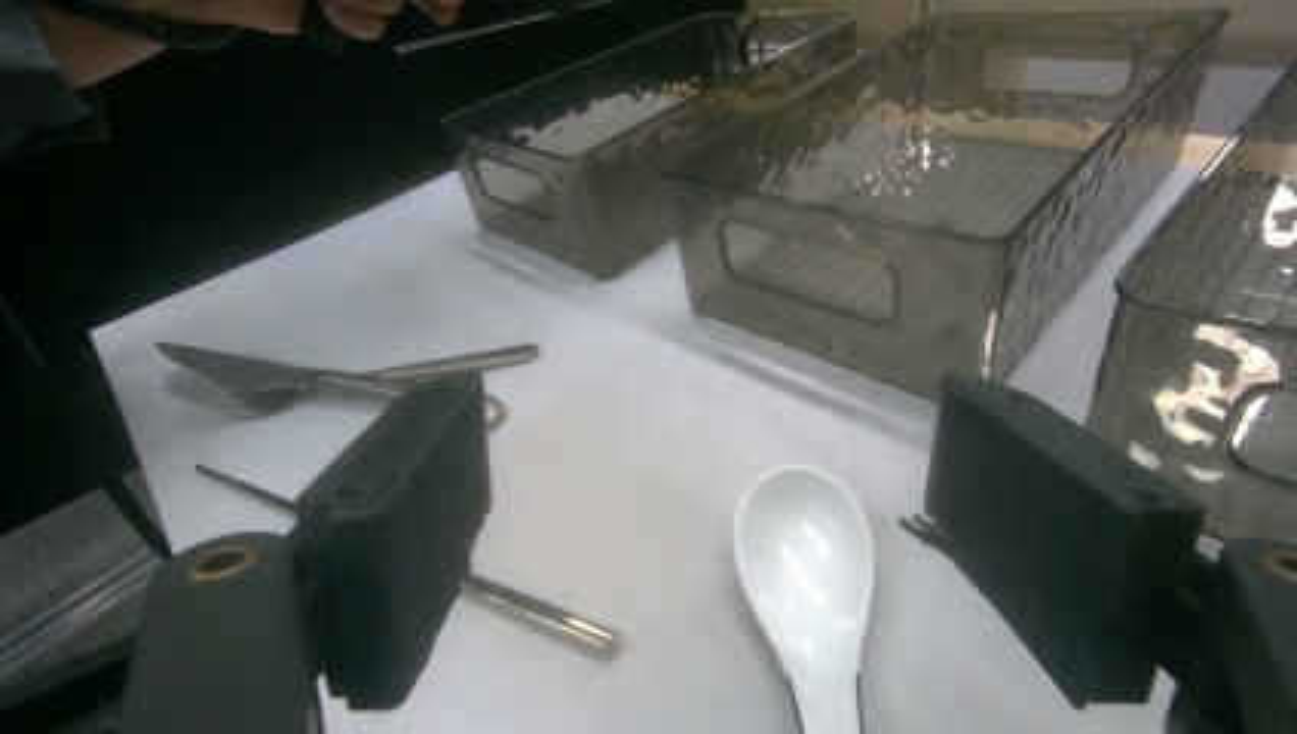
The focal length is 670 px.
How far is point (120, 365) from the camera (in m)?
0.414
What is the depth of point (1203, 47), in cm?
31.2
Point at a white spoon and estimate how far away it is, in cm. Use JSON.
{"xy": [802, 539], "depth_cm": 21.7}
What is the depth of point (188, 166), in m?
0.926
